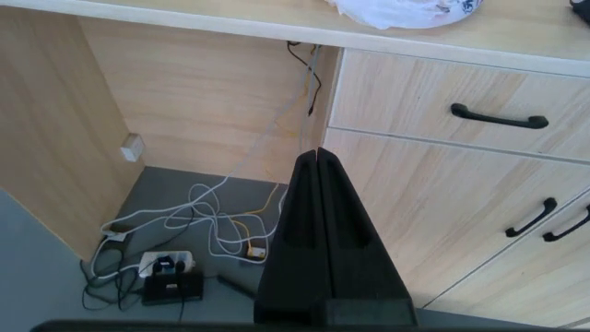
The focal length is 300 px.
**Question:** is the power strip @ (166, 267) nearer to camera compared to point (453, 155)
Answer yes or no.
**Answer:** No.

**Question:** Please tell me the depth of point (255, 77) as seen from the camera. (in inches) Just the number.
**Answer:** 38.1

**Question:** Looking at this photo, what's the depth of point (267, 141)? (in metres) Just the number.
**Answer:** 1.181

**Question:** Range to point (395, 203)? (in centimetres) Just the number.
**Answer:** 58.3

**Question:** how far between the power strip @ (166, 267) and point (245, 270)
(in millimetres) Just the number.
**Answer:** 277

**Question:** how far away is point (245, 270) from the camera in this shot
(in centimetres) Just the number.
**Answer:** 112.8

